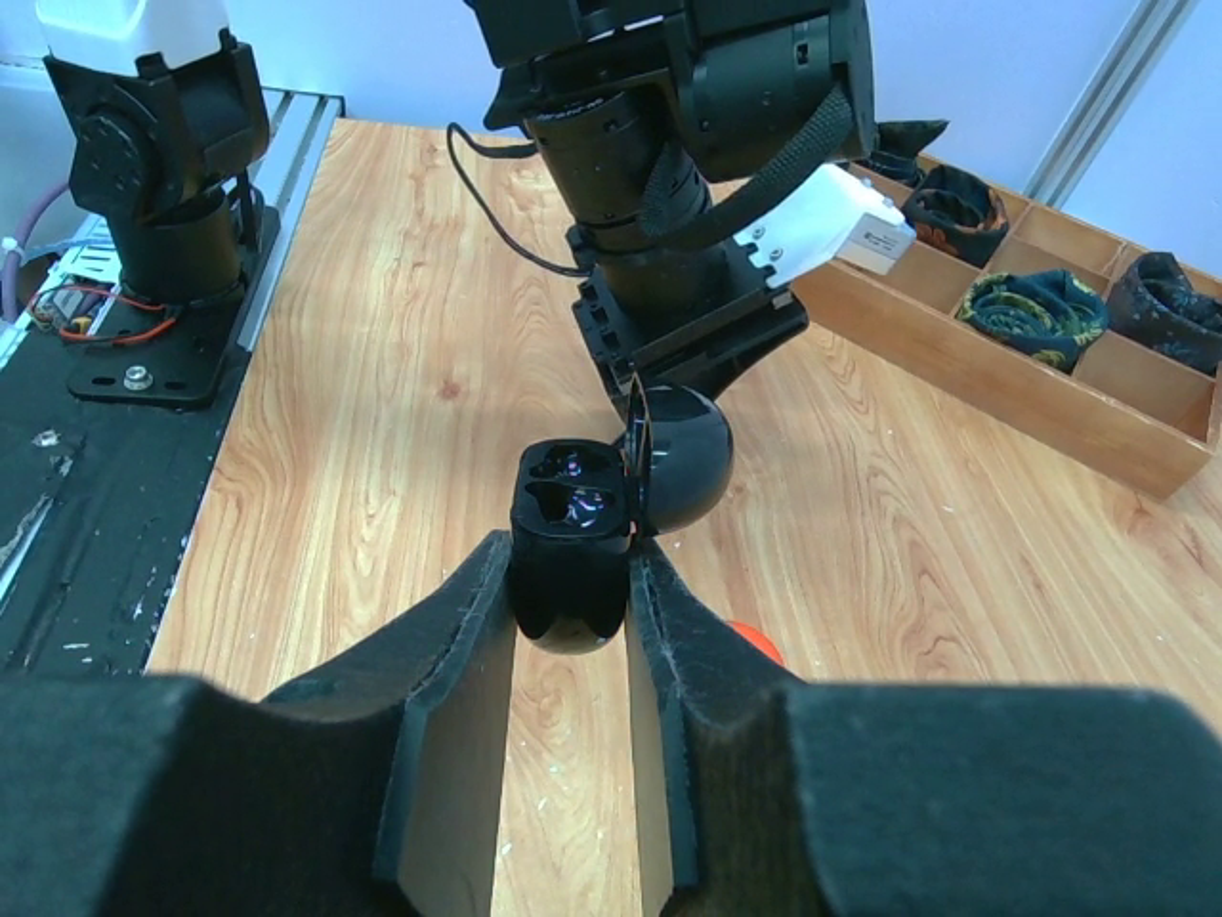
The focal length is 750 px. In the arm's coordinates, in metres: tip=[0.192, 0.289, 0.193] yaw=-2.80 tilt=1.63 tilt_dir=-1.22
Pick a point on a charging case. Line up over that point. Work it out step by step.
Charging case: at (573, 562)
Going straight down, the gripper lands at: (573, 551)
Error right in the picture ~ -0.003 m
Error up in the picture ~ -0.018 m
Picture right, in the arm's axes = (cos(yaw), sin(yaw)) = (cos(-2.80), sin(-2.80)) = (-0.942, -0.335)
Picture up, in the arm's axes = (-sin(yaw), cos(yaw)) = (0.335, -0.942)
Move = error right * picture right + error up * picture up = -0.003 * (-0.942, -0.335) + (-0.018) * (0.335, -0.942) = (-0.003, 0.018) m
Goal = tip + move = (0.192, 0.289) + (-0.003, 0.018) = (0.189, 0.307) m
Length of the move = sqrt((-0.003)**2 + 0.018**2) = 0.018 m
Already lined up (within 0.02 m)? 0.018 < 0.02, so yes
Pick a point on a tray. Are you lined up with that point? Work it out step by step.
Tray: at (1032, 363)
Going straight down, the gripper lands at: (573, 551)
Error right in the picture ~ 0.313 m
Error up in the picture ~ 0.283 m
Picture right, in the arm's axes = (cos(yaw), sin(yaw)) = (cos(-2.80), sin(-2.80)) = (-0.942, -0.335)
Picture up, in the arm's axes = (-sin(yaw), cos(yaw)) = (0.335, -0.942)
Move = error right * picture right + error up * picture up = 0.313 * (-0.942, -0.335) + 0.283 * (0.335, -0.942) = (-0.200, -0.371) m
Goal = tip + move = (0.192, 0.289) + (-0.200, -0.371) = (-0.008, -0.082) m
Length of the move = sqrt((-0.200)**2 + (-0.371)**2) = 0.421 m
Lined up (within 0.02 m)? 0.421 >= 0.02, so no
